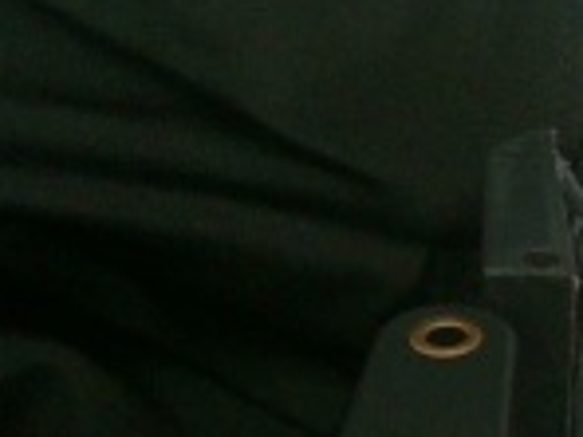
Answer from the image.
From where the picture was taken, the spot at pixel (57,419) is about 12 centimetres away.
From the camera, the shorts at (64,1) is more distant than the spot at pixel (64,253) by 2 centimetres.
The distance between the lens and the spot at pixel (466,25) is 12 centimetres.
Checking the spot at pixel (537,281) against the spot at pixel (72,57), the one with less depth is the spot at pixel (537,281).
